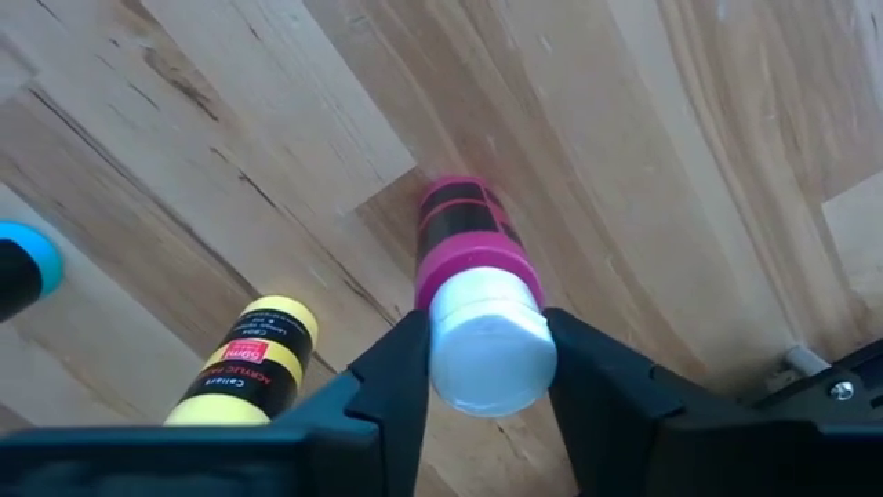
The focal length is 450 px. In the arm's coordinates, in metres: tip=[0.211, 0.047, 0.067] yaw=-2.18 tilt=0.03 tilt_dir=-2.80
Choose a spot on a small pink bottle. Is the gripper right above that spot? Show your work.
Small pink bottle: at (472, 282)
Where the gripper would land: (493, 324)
Gap right in the picture ≈ -0.006 m
Gap up in the picture ≈ 0.012 m
Picture right, in the arm's axes = (cos(yaw), sin(yaw)) = (cos(-2.18), sin(-2.18)) = (-0.572, -0.820)
Picture up, in the arm's axes = (-sin(yaw), cos(yaw)) = (0.820, -0.572)
Move = gap right × picture right + gap up × picture up = -0.006 × (-0.572, -0.820) + 0.012 × (0.820, -0.572) = (0.013, -0.002) m
New position = tip + move = (0.211, 0.047) + (0.013, -0.002) = (0.224, 0.045) m
Distance to move = √(0.013² + (-0.002)²) = 0.013 m
Lined up (within 0.02 m)? 0.013 < 0.02, so yes
